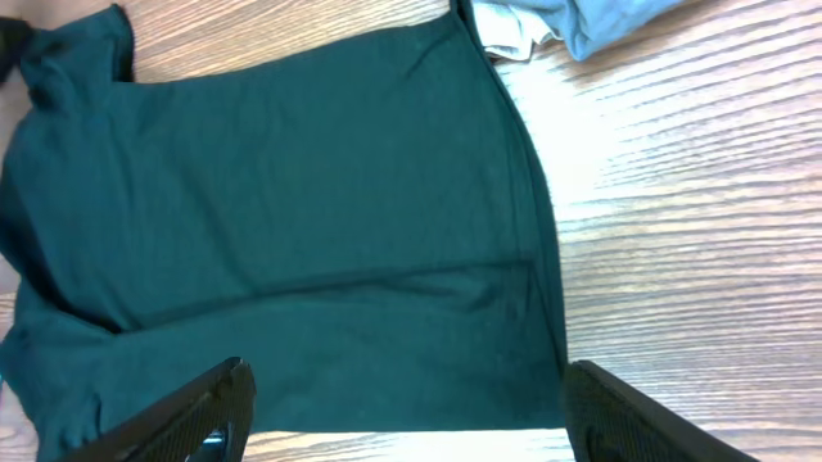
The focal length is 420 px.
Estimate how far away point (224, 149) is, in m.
0.379
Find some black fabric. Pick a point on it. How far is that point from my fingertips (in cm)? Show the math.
Where the fingertips would meet: pixel (406, 382), depth ≈ 9.5 cm
Black fabric: pixel (278, 213), depth ≈ 36.6 cm
Ahead = object depth - fingertip depth = 36.6 - 9.5 = 27.1 cm
Right of the fingertips ≈ -11.3 cm
Down from the fingertips ≈ -4.8 cm
Distance = √(ahead² + right² + down²) = √(27.1² + (-11.3)² + (-4.8)²) = 29.8 cm
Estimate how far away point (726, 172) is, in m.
0.267
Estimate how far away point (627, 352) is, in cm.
29.2
